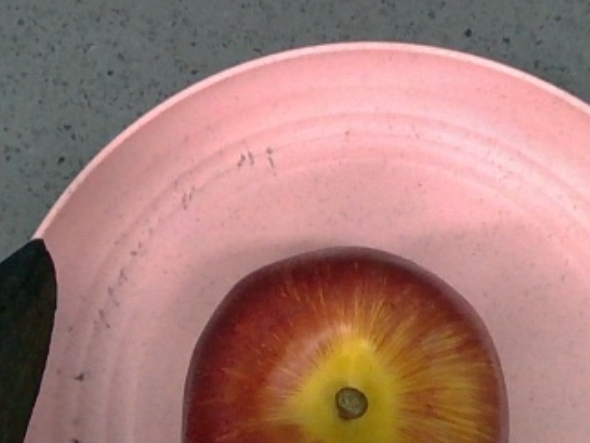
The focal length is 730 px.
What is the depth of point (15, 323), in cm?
8.6
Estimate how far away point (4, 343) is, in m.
0.08
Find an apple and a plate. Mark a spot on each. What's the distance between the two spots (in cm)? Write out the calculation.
Apple: pixel (345, 431), depth ~ 15.0 cm
Plate: pixel (447, 161), depth ~ 24.5 cm
Difference in the image plane ~ 6.8 cm
Depth difference = 24.5 - 15.0 = 9.5 cm
Total distance = sqrt(difference in the image plane**2 + depth difference**2) = sqrt(6.8**2 + 9.5**2) = 11.7 cm
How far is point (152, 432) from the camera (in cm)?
21.3
